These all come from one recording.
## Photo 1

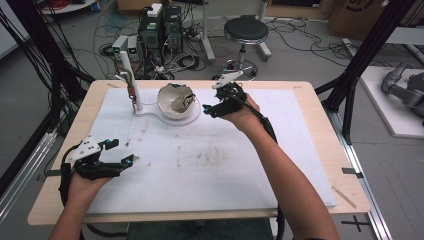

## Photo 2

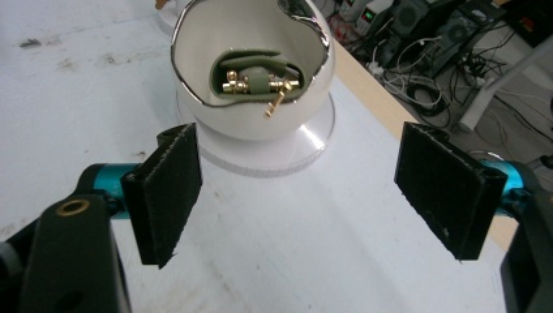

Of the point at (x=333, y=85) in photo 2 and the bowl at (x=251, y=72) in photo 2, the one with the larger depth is the point at (x=333, y=85) in photo 2.
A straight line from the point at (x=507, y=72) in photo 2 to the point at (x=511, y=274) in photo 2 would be 1774 mm long.
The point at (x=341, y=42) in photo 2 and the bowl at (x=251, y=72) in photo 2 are 1529 mm apart.
